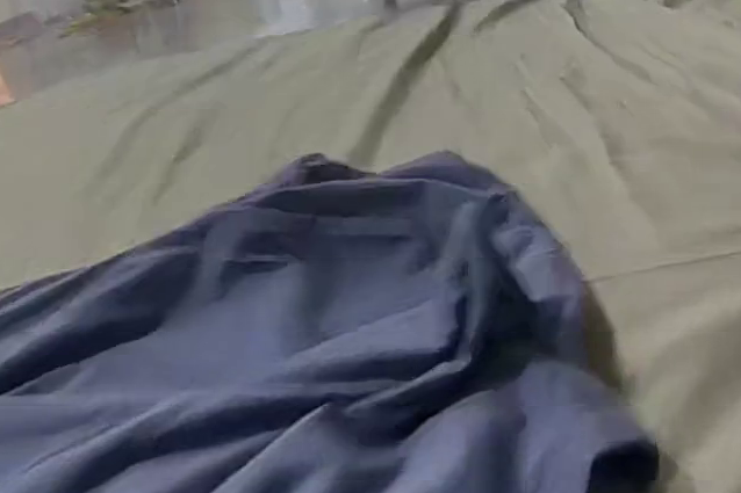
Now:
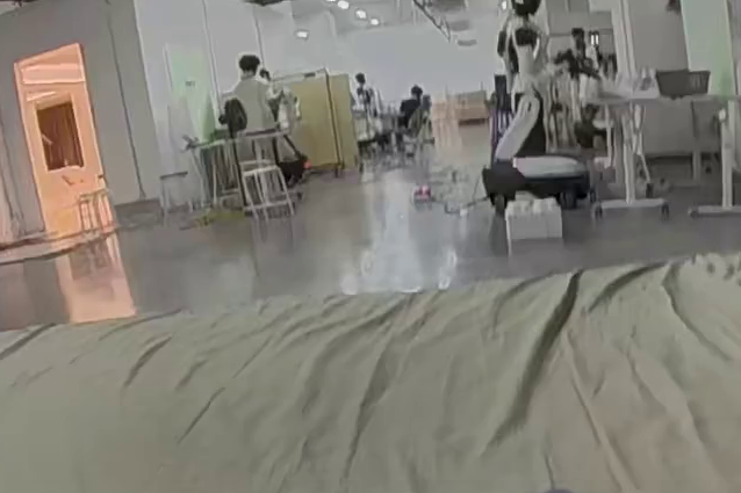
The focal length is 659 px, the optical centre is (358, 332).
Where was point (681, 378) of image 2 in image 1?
[588, 100]
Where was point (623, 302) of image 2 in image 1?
[513, 24]
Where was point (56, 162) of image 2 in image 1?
out of view
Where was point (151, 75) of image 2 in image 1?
out of view
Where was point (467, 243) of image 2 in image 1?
[359, 12]
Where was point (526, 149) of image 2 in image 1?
out of view
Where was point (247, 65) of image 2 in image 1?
out of view
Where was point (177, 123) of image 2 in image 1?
out of view
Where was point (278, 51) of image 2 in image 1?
out of view
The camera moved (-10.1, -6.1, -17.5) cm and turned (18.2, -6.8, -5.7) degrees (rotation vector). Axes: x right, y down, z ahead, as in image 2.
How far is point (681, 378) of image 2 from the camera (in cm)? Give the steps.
Match in image 1: (588, 100)
Lens distortion: too large to triangulate
Depth: about 71.1 cm
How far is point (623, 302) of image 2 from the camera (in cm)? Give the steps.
Match in image 1: (513, 24)
Lens distortion: too large to triangulate
Depth: about 98.1 cm
